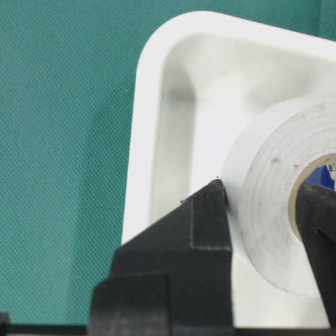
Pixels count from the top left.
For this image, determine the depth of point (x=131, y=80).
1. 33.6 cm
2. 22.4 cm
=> 2
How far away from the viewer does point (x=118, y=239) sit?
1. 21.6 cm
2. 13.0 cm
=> 1
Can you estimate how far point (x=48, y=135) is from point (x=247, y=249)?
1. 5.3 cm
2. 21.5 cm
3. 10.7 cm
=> 3
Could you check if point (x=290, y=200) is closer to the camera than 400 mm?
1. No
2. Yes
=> 2
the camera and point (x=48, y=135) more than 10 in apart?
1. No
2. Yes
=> 1
